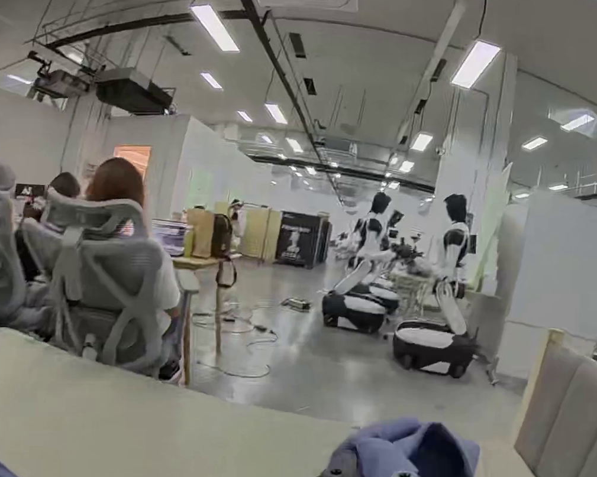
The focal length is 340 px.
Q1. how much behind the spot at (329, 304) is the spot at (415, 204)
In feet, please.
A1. 11

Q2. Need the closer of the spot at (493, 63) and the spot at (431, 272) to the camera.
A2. spot at (431, 272)

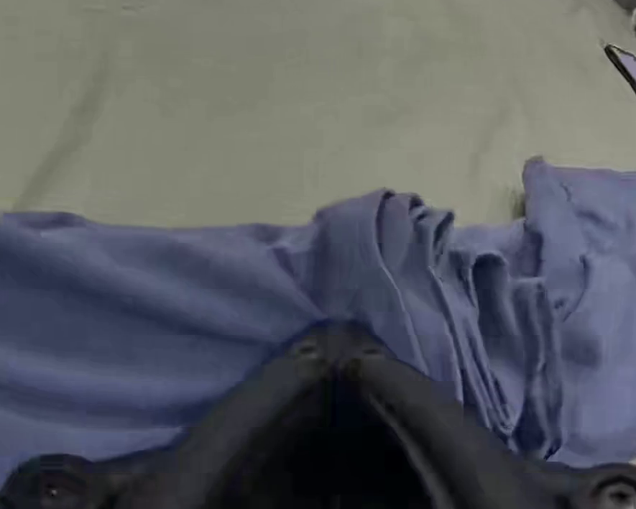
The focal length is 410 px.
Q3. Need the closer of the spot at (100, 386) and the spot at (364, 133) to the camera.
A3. spot at (100, 386)

